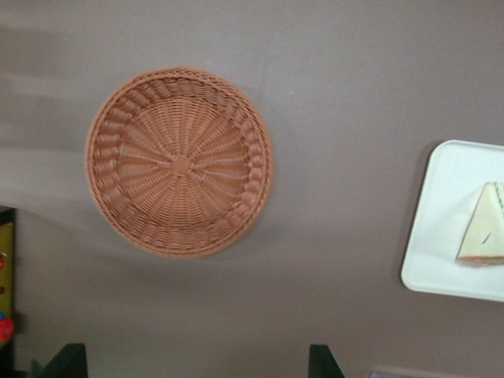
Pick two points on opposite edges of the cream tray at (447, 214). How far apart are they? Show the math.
Real span ≈ 27.2 cm
Edge pixels: (468, 298), (488, 144)
Span in the image = √((488 − 468)² + (298 − 144)²) = 155 px
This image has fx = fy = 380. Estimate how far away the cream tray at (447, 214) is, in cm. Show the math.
Distance from the camera = focal length × real span ÷ span in the image = 380 × 27.2 ÷ 155 = 66.7 cm
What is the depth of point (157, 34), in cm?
59.6
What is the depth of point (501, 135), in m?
0.62
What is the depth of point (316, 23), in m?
0.59
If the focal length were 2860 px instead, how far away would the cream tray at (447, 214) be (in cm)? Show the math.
Distance from the camera = focal length × real span ÷ span in the image = 2860 × 27.2 ÷ 155 = 501.9 cm
